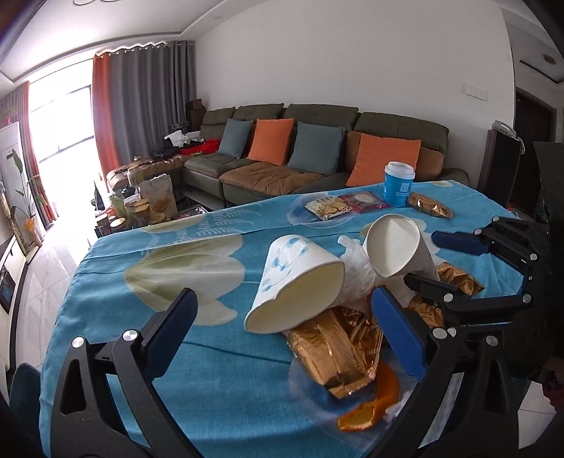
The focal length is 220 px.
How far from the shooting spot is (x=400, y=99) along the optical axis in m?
1.252

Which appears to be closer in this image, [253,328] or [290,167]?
[253,328]

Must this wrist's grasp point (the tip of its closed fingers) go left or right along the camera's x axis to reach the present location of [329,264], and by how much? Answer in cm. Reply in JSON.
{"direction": "right", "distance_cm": 2.9}

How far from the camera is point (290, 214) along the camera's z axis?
338mm

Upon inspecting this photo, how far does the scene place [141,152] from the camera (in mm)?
2723

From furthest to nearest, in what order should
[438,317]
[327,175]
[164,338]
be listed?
1. [327,175]
2. [438,317]
3. [164,338]

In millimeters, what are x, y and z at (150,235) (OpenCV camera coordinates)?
(-204, 13, 284)

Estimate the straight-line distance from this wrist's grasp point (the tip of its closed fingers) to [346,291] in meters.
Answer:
0.059

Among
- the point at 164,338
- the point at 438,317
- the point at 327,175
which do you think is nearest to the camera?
the point at 164,338

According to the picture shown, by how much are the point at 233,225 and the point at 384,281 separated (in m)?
0.222

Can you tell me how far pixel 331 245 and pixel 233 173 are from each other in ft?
4.603

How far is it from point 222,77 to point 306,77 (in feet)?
4.823

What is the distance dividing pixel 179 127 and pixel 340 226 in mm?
3481

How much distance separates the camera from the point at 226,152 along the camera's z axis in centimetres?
205.1

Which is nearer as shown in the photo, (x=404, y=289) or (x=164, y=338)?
(x=164, y=338)

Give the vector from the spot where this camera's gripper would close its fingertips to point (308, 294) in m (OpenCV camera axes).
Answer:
(0.016, 0.011, 0.011)

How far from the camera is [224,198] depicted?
1718 millimetres

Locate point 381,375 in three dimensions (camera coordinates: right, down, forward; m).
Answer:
(0.073, 0.111, 0.121)

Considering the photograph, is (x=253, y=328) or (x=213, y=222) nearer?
(x=253, y=328)

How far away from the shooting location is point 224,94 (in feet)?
8.350

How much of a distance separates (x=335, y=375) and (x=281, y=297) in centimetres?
6.7

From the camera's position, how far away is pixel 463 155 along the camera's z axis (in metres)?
1.087

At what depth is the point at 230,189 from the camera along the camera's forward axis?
1595 millimetres

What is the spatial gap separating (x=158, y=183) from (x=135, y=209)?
179 millimetres

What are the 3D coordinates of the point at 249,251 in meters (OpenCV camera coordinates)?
(-0.043, 0.030, 0.260)

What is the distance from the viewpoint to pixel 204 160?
1887 millimetres

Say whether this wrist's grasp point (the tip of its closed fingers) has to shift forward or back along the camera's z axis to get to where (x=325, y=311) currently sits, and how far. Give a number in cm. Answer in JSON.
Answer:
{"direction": "forward", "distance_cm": 2.7}
